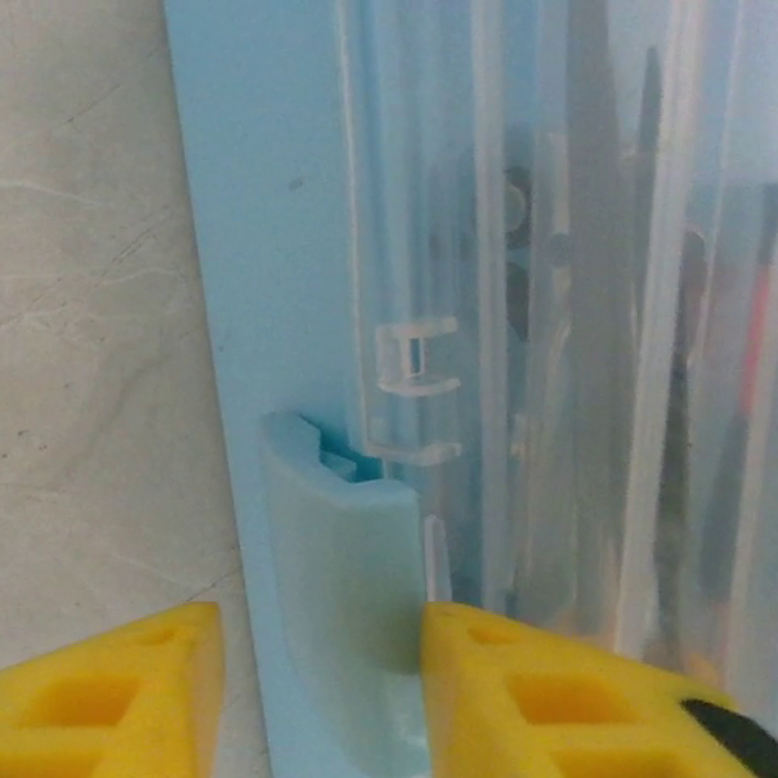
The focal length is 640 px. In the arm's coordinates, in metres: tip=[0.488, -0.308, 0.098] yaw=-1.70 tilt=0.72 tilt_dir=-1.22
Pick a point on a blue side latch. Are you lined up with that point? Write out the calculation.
Blue side latch: at (339, 620)
Where the gripper would land if lowered straight down: (319, 637)
Offset right in the image ≈ 0.002 m
Offset up in the image ≈ 0.003 m
Image right, in the arm's axes = (cos(yaw), sin(yaw)) = (cos(-1.70), sin(-1.70)) = (-0.129, -0.992)
Image up, in the arm's axes = (-sin(yaw), cos(yaw)) = (0.992, -0.129)
Move = offset right * image right + offset up * image up = 0.002 * (-0.129, -0.992) + 0.003 * (0.992, -0.129) = (0.003, -0.002) m
Target = tip + move = (0.488, -0.308) + (0.003, -0.002) = (0.491, -0.310) m
Distance to move = sqrt(0.003^2 + (-0.002)^2) = 0.004 m
Lined up (within 0.02 m)? 0.004 < 0.02, so yes
